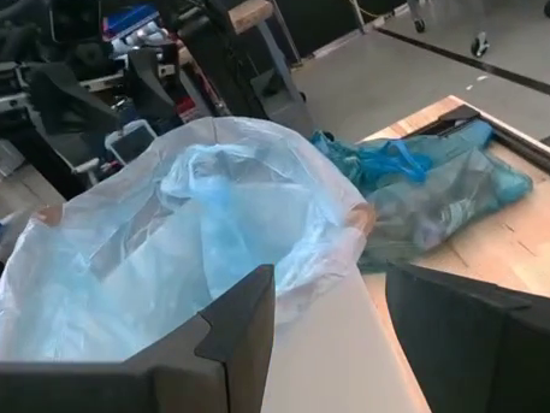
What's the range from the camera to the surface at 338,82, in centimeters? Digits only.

360.9

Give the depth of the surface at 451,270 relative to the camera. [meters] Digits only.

0.521

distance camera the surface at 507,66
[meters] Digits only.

2.424

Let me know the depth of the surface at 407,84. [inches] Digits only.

114.9

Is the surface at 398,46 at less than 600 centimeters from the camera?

Yes

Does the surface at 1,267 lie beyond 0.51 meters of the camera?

Yes

